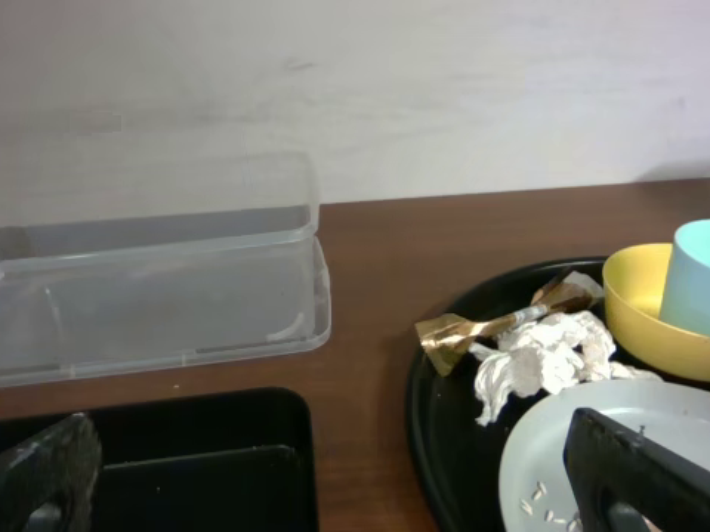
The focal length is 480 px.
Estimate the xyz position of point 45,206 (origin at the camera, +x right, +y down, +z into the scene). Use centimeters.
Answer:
(-40.5, -7.8, 60.8)

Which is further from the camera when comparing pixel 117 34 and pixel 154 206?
pixel 154 206

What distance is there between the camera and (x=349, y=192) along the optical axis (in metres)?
0.62

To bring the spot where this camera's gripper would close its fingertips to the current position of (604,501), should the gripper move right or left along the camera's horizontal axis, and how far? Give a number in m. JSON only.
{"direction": "right", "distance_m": 0.048}

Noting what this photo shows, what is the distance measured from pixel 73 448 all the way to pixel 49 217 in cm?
64.7

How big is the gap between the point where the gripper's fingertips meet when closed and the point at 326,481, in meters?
0.20

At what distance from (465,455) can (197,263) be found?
0.681 ft

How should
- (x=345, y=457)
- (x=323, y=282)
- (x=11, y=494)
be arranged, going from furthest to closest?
1. (x=323, y=282)
2. (x=345, y=457)
3. (x=11, y=494)

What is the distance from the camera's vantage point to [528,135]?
597 mm

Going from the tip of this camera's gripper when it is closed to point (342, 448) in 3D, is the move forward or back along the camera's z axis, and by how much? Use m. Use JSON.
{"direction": "forward", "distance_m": 0.200}

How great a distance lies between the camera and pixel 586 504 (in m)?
0.09

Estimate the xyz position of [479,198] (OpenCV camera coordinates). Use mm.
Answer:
(158, -85, 616)

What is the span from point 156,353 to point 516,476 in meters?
0.27

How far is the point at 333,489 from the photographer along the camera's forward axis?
270 mm

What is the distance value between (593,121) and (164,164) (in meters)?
0.53

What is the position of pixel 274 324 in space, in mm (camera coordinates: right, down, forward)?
(-62, 45, 369)

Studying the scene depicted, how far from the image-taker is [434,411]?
0.31m

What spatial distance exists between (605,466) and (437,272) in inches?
15.30

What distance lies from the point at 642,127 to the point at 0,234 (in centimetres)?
73.1

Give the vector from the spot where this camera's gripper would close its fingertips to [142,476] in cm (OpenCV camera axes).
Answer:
(-12.2, 9.1, 18.4)

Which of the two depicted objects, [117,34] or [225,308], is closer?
[225,308]

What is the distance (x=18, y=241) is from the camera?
481 mm

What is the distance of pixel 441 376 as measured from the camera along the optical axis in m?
0.34

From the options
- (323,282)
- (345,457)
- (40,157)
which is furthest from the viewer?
(40,157)

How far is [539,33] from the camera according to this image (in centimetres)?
54.0

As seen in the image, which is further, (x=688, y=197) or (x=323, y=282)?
(x=688, y=197)

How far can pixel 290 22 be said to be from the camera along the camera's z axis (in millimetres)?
521
